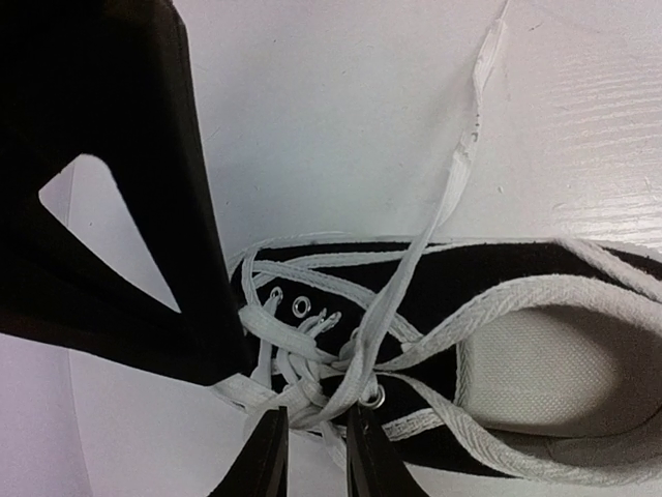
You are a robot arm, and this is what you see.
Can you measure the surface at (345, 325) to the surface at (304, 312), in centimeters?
2.1
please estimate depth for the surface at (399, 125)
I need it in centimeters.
17.1
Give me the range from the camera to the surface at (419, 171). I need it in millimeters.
164
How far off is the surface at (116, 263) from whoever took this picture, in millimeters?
317
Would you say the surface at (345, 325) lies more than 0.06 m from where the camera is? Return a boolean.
True
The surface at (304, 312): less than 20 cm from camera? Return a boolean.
True
